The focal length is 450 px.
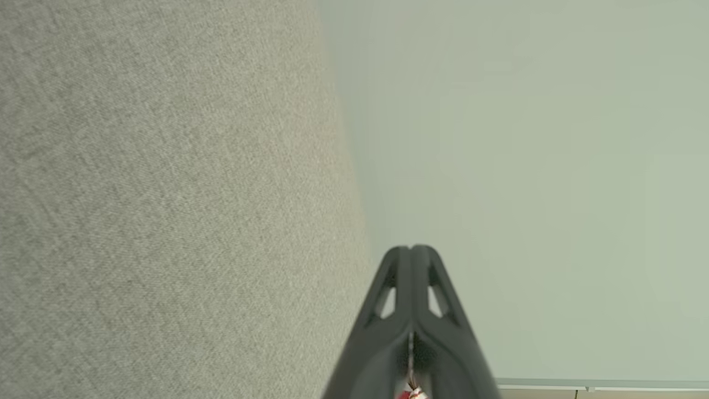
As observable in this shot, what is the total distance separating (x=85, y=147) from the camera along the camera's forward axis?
0.149 m

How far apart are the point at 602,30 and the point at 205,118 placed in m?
0.561

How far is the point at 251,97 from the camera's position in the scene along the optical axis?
23.9 cm

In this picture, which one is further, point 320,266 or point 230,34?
point 320,266

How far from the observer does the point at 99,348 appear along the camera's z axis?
0.493 feet

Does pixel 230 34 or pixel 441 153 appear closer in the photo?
pixel 230 34

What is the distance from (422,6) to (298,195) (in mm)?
418

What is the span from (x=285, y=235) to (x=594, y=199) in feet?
1.922

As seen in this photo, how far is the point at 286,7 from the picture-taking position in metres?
0.290

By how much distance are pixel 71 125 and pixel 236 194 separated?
0.271 ft

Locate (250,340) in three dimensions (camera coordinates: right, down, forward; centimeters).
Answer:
(-5.1, 7.0, 22.1)

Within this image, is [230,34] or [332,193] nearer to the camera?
[230,34]

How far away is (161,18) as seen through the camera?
181mm

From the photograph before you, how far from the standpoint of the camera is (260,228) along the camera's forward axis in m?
0.237

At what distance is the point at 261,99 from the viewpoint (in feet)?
0.814

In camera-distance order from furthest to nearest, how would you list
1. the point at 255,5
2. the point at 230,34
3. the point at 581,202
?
the point at 581,202 → the point at 255,5 → the point at 230,34

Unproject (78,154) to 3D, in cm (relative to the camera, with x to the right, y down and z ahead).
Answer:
(-8.6, -1.4, 14.7)

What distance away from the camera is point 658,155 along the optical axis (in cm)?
62.4

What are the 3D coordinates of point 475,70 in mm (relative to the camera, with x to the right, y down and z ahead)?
(167, -179, 622)

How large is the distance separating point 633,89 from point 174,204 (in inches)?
24.79

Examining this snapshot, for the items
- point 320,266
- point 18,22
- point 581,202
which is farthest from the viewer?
point 581,202

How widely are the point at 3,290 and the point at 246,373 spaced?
0.117 m

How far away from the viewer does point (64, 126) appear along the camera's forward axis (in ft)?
0.470
